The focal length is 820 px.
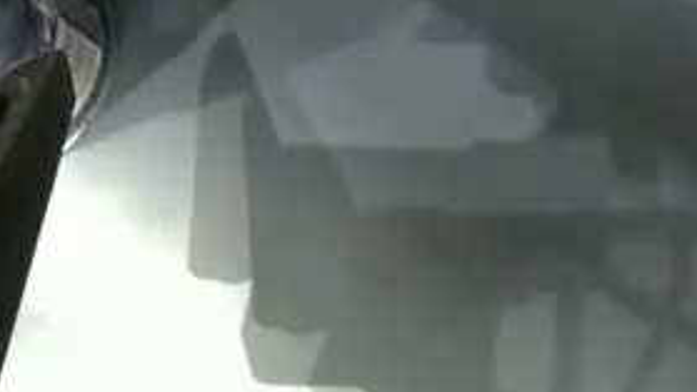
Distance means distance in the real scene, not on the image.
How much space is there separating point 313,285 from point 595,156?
7.8 cm

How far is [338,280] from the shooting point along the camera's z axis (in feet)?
0.674

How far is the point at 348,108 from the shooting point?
209 millimetres

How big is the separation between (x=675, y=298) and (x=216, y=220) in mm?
115

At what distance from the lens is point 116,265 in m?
0.204

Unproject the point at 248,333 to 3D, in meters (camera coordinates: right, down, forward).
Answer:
(-0.024, 0.033, 0.204)

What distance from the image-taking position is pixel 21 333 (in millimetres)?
202

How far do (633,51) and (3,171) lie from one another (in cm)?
16.6

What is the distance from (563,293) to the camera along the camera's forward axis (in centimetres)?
20.7

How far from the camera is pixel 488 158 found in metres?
0.209

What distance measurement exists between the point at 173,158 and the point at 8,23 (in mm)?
64

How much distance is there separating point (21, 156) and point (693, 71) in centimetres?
17.2

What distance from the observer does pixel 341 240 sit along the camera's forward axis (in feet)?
0.677

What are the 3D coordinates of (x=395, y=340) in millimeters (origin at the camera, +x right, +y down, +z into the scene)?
(11, 34, 205)

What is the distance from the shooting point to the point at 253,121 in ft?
0.681

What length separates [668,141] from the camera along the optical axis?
0.690ft

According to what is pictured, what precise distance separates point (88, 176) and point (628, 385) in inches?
5.58

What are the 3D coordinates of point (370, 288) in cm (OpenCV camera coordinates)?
(0.5, 2.2, 20.6)
